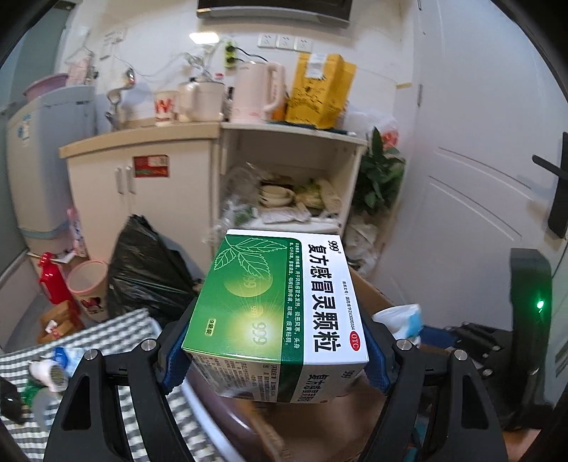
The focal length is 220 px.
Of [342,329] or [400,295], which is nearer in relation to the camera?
[342,329]

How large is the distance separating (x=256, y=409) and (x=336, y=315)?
0.126 meters

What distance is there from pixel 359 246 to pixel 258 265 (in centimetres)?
100.8

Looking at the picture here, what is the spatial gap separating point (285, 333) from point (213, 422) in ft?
0.762

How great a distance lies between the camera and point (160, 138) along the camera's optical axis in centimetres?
56.4

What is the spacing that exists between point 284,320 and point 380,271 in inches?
44.78

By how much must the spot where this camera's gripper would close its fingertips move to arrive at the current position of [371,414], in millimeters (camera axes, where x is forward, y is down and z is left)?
(111, 233, -150)

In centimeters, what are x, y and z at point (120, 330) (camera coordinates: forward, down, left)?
(27.7, 14.4, 25.7)

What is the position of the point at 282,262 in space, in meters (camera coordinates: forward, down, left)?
(0.116, 0.010, -0.004)

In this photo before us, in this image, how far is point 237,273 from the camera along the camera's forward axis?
4.26 inches

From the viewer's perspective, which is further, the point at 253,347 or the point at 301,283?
the point at 301,283

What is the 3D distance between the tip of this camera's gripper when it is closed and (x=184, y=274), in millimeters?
680

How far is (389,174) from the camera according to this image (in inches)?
28.88

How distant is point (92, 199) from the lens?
654 millimetres

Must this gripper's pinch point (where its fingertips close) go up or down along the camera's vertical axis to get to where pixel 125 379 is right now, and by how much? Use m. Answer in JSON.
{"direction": "down", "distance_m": 0.017}

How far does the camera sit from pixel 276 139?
3.199 ft

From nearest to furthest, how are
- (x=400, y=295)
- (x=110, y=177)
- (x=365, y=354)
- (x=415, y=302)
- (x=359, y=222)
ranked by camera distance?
1. (x=365, y=354)
2. (x=110, y=177)
3. (x=415, y=302)
4. (x=400, y=295)
5. (x=359, y=222)

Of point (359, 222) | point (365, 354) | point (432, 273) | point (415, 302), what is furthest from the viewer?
point (359, 222)

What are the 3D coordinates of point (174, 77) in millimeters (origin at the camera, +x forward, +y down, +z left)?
(764, -825, 502)

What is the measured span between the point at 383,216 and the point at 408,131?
46.0 cm

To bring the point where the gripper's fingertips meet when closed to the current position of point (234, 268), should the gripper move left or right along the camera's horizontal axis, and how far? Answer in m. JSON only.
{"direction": "left", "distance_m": 0.021}

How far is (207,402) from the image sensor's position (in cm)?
27.1

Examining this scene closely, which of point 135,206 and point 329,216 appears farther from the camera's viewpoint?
point 329,216

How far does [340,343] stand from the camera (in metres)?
0.078

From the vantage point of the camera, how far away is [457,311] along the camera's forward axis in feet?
1.741

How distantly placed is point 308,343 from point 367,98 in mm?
1189

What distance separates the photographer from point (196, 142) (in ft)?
1.958
